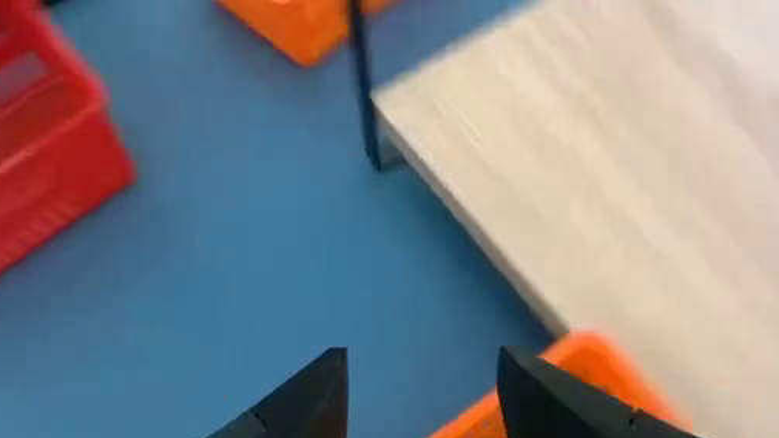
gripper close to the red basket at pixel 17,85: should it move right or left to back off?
right
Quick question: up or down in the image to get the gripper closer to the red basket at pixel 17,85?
up
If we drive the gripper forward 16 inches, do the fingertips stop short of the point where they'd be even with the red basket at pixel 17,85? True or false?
false
